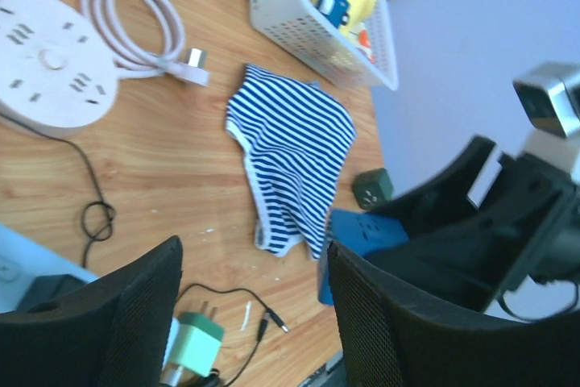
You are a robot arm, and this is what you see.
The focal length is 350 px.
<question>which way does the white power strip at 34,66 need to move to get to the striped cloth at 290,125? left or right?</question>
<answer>right</answer>
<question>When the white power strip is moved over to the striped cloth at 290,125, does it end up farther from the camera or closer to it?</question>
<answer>farther</answer>
